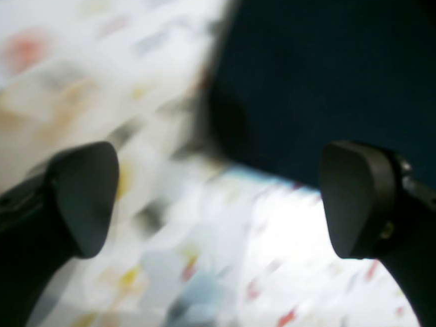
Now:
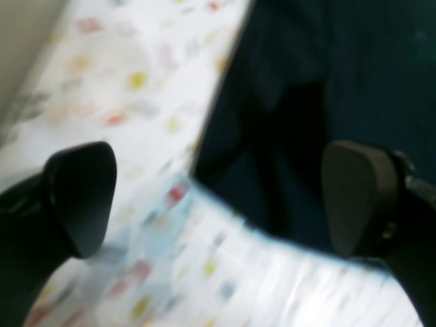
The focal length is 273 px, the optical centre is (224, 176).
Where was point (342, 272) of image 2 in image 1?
hidden
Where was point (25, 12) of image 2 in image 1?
out of view
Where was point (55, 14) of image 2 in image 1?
out of view
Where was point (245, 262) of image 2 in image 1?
[182, 173]
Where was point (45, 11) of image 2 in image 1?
out of view
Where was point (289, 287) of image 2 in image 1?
[258, 200]
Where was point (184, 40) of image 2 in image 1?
out of view
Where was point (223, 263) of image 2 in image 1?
[143, 179]
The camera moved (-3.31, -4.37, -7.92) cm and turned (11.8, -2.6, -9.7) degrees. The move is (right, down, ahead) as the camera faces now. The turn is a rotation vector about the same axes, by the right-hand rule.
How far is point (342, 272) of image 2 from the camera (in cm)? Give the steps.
In image 1: hidden, so can't triangulate
Estimated depth: about 23.8 cm
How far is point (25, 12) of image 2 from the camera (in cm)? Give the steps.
In image 1: out of view, so can't triangulate
Estimated depth: about 16.5 cm
